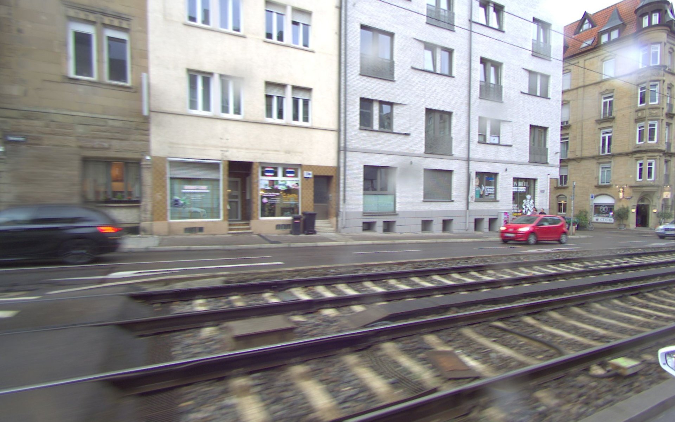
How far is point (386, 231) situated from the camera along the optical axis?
18.8 meters

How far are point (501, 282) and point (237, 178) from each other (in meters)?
13.4

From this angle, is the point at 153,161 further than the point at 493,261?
Yes

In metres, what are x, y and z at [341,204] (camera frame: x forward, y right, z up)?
(17.59, 0.07, 0.43)

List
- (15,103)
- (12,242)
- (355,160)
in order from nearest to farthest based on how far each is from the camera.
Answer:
(12,242), (15,103), (355,160)

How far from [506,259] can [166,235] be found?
12165mm

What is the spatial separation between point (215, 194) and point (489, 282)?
11.9m

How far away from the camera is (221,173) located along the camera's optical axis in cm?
1506

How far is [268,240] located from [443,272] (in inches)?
288

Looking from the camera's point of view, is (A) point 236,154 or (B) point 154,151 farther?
(A) point 236,154

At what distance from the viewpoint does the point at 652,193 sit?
111 ft

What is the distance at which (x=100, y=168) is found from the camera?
44.3ft

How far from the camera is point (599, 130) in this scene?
36.8 m

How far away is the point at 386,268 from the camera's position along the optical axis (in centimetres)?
851

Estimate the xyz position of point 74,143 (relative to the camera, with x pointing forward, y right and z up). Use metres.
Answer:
(12.63, -9.71, 2.45)

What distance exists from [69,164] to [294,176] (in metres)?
8.79

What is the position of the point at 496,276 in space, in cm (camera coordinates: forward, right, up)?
(874, 394, -153)

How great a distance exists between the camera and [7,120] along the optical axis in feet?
38.6

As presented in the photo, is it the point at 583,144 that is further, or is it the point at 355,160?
the point at 583,144

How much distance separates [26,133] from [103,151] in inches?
88.2

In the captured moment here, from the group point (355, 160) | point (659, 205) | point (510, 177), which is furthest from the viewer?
point (659, 205)

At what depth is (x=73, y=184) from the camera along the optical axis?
41.9 ft

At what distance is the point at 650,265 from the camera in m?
10.3
